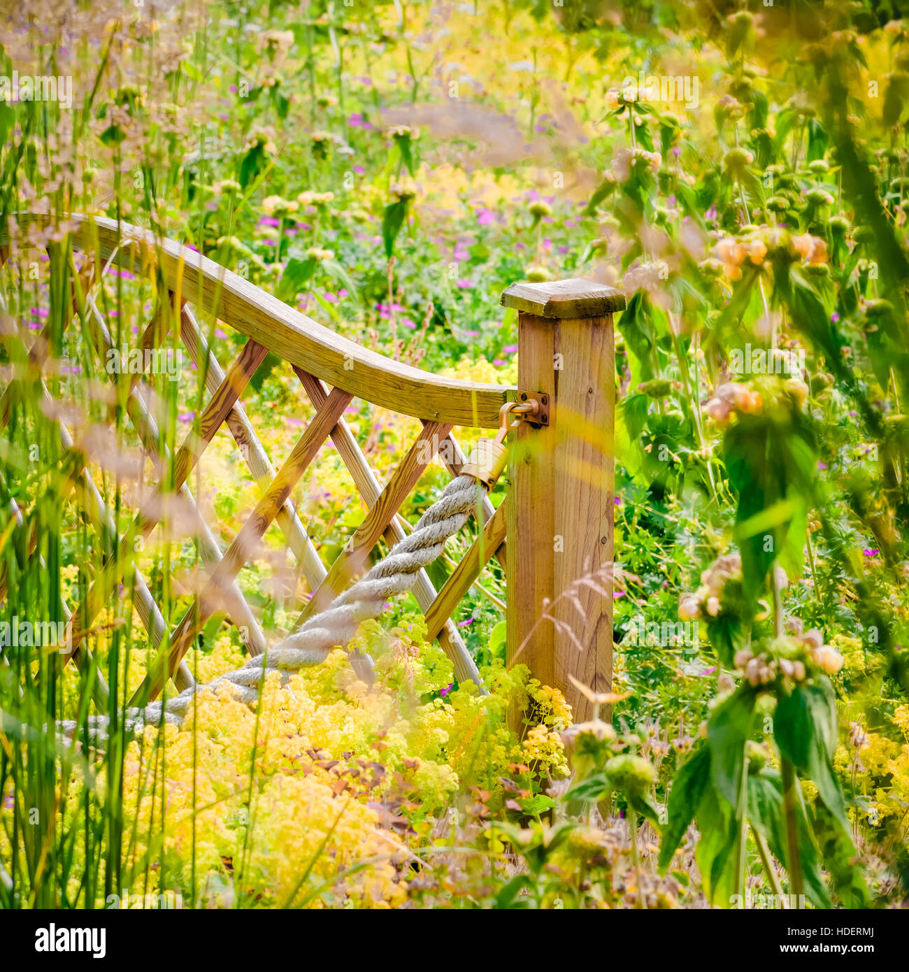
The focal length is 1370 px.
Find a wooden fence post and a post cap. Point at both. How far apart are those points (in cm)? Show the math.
Wooden fence post: pixel (564, 485), depth ≈ 153.8 cm
Post cap: pixel (564, 298), depth ≈ 148.1 cm
Offset in the image plane ≈ 20.2 cm
Depth offset = 153.8 − 148.1 = 5.7 cm
Distance = √(offset in the image plane² + depth offset²) = √(20.2² + 5.7²) = 21.0 cm
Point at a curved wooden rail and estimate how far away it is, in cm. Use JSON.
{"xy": [289, 326], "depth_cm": 173.9}
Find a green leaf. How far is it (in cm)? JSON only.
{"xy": [812, 739], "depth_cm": 111.2}
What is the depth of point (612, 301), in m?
1.50
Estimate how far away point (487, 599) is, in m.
2.19
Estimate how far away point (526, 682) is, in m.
1.58
